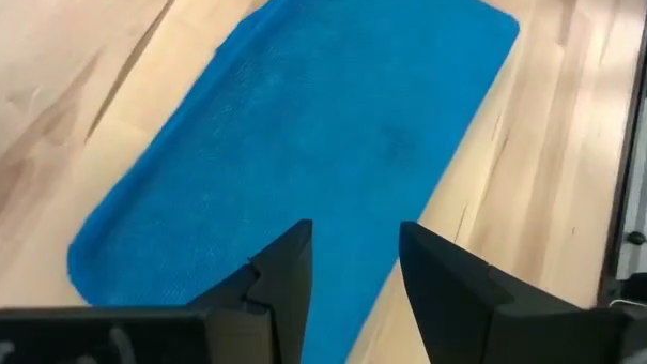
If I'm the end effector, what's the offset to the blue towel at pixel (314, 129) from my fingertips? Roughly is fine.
left by 2cm, up by 1cm and forward by 9cm

